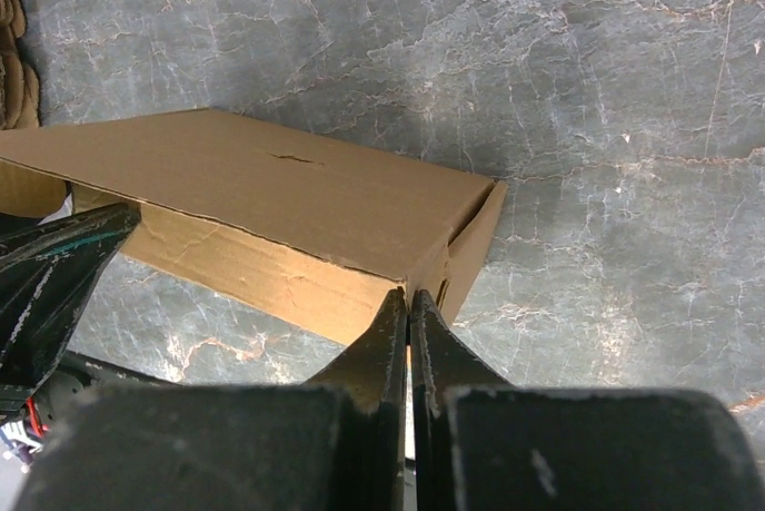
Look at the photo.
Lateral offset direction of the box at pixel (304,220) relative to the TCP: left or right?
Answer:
left
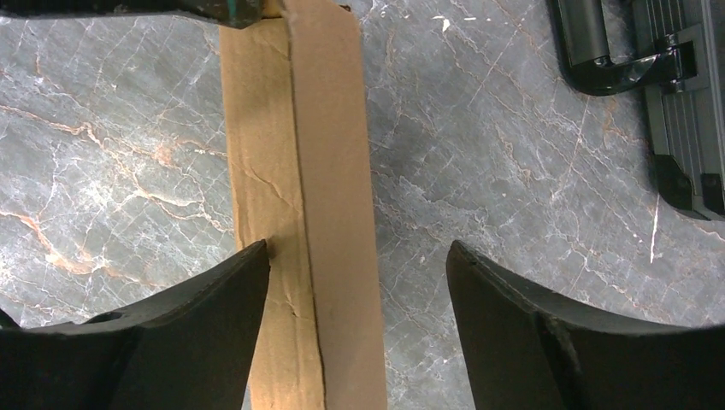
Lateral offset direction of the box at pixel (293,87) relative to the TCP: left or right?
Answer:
left
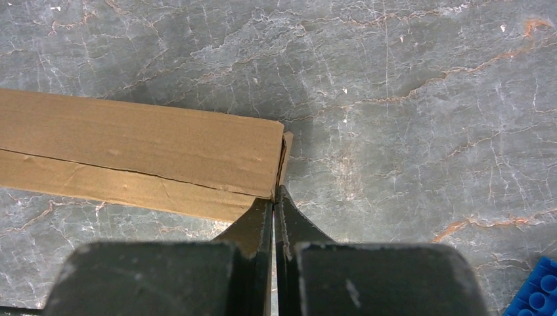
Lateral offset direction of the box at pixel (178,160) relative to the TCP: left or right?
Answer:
left
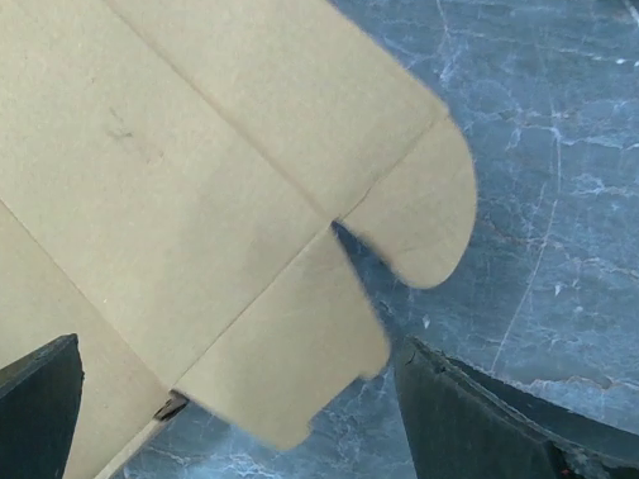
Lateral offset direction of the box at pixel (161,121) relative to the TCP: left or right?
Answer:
left
